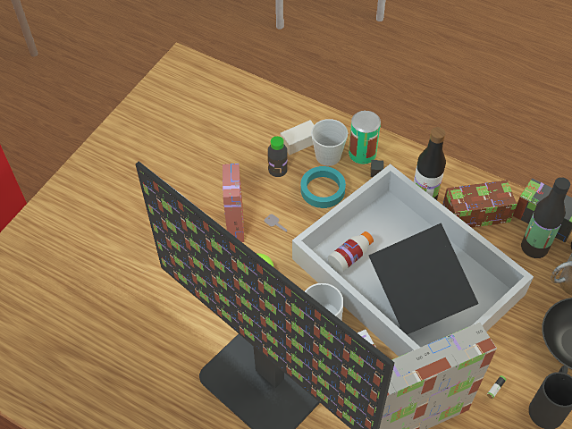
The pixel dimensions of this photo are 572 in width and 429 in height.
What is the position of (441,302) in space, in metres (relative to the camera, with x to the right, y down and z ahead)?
(0.306, 0.173, 1.635)

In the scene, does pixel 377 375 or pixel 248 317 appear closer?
pixel 377 375

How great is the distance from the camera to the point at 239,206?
1.728 m

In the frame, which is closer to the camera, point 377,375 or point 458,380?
point 377,375

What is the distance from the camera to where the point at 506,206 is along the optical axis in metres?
1.807

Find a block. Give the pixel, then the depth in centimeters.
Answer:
(298, 137), 196.1 centimeters

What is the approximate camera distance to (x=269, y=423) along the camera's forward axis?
1.590 metres

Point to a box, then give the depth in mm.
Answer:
(437, 380), 1386 mm

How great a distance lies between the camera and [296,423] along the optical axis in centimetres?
159.0

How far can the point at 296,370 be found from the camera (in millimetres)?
1445

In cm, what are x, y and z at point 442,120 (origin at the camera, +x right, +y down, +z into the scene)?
(53.9, -32.4, 286.0)

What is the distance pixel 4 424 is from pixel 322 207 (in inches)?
42.76

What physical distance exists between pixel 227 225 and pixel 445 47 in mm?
1597

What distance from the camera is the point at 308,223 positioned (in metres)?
1.865

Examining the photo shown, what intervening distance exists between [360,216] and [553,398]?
559 millimetres

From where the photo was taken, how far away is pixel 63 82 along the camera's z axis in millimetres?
2977

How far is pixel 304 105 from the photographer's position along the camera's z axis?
81.50 inches

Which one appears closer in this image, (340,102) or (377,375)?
(377,375)

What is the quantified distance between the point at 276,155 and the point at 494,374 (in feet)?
2.187
